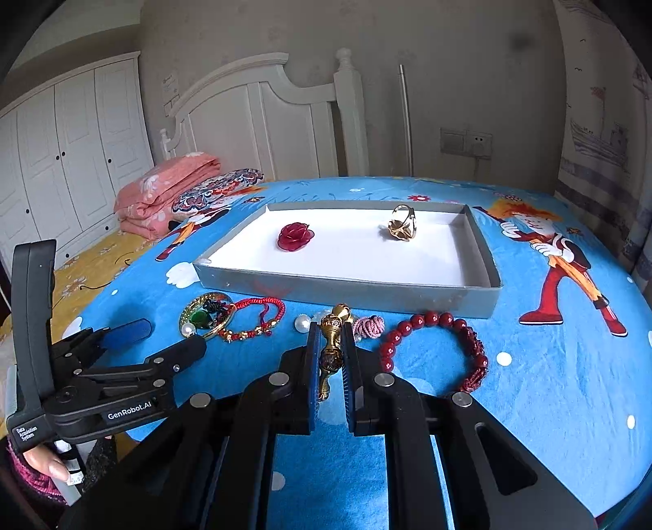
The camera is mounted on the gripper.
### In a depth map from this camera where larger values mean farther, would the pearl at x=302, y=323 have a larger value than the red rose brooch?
No

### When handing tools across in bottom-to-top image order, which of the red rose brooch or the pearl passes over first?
The pearl

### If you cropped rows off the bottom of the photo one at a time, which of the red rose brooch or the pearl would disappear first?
The pearl

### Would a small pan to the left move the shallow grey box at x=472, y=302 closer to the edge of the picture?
Yes

